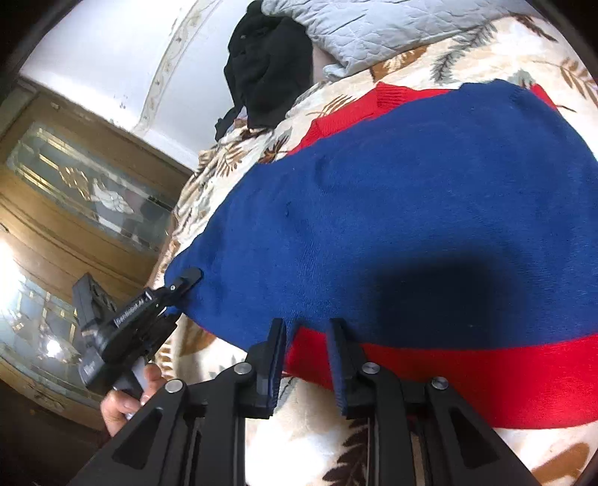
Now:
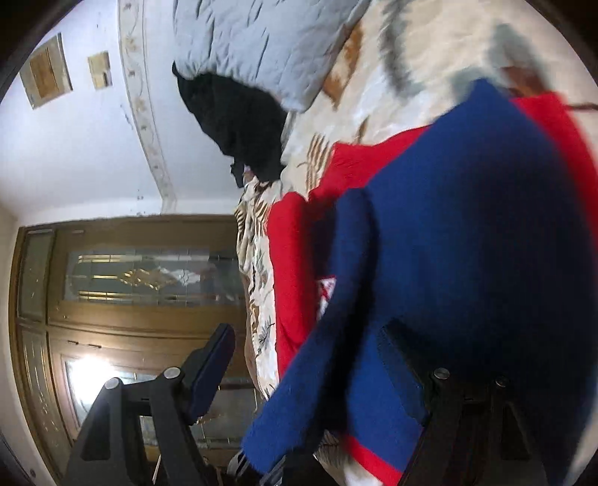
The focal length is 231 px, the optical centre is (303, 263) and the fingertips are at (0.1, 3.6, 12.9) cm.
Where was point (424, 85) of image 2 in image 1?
[458, 81]
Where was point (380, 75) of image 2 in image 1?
[427, 71]
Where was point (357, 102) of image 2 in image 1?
[398, 81]
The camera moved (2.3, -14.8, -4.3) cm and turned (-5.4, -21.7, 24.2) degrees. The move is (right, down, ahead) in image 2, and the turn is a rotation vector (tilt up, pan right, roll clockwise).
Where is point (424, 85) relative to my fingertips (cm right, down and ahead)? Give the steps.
In image 1: (458, 81)
Lens distortion: too large to triangulate
Depth ≈ 11.4 cm
Right of the camera ≈ 8.9 cm
Down from the camera ≈ -13.2 cm
Offset = (right, down, depth) − fingertips = (8.9, -13.2, 11.4) − (0.1, 3.6, 12.9) = (8.8, -16.8, -1.5) cm
Between the fingers? no
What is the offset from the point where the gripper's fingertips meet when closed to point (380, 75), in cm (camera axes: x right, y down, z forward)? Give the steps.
In image 1: (427, 71)
Lens distortion: too large to triangulate
Depth ≈ 15.4 cm
Right of the camera ≈ 7.3 cm
Down from the camera ≈ -17.8 cm
Offset = (right, down, depth) − fingertips = (7.3, -17.8, 15.4) − (0.1, 3.6, 12.9) = (7.2, -21.4, 2.5) cm
Between the fingers? no
